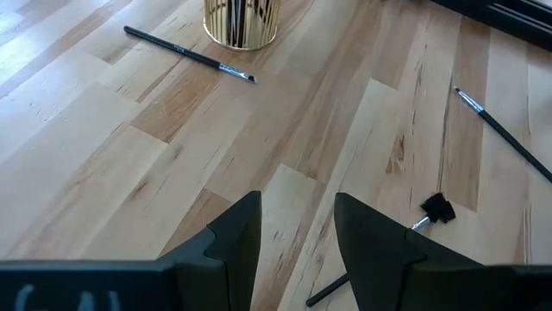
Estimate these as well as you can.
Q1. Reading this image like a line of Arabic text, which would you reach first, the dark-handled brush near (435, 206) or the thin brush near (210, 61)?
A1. The dark-handled brush.

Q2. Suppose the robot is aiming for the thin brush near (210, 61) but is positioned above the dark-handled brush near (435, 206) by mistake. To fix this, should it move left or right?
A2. Left.

